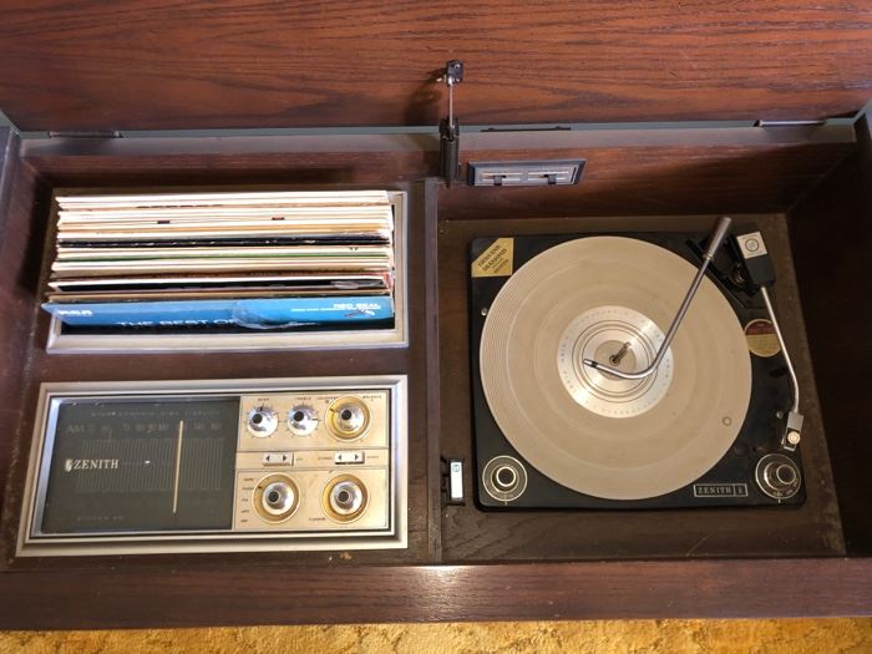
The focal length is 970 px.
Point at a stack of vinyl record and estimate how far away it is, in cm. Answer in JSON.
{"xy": [224, 260], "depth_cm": 87.8}
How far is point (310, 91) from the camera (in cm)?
93.0
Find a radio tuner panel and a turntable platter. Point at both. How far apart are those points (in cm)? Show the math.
Radio tuner panel: pixel (216, 466), depth ~ 89.3 cm
Turntable platter: pixel (627, 336), depth ~ 100.7 cm
Gap in the image plane ~ 41.9 cm
Depth gap = 100.7 - 89.3 = 11.4 cm
Total distance = sqrt(gap in the image plane**2 + depth gap**2) = sqrt(41.9**2 + 11.4**2) = 43.4 cm
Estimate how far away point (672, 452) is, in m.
0.960
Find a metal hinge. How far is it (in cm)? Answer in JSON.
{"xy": [87, 135], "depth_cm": 98.0}
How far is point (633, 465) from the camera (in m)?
0.956
